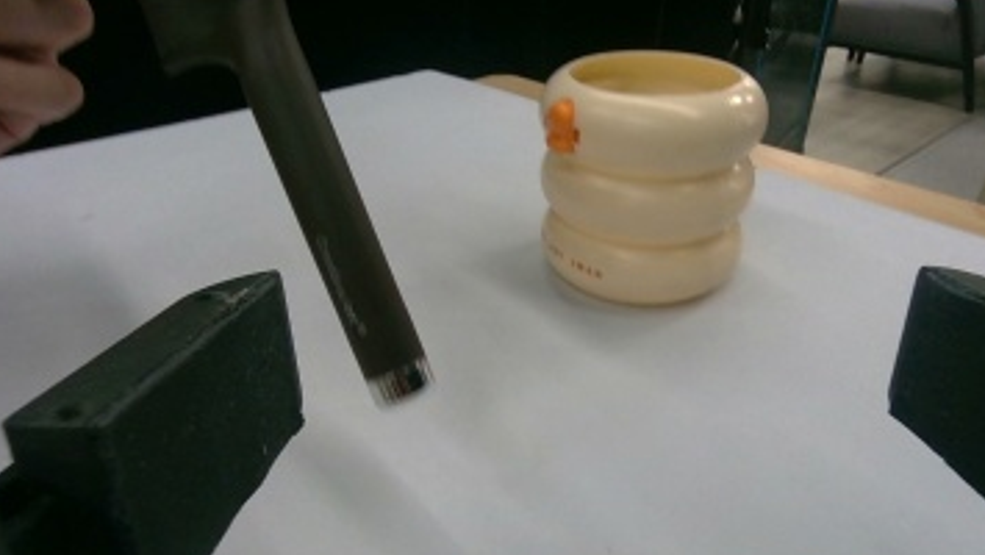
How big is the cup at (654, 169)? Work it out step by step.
Real size ≈ 12.9 cm
Endpoints: (654, 51), (654, 303)
Apparent size = 303 - 51 = 252 px
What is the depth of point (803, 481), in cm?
20.6
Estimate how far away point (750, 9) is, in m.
1.412
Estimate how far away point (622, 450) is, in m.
0.219
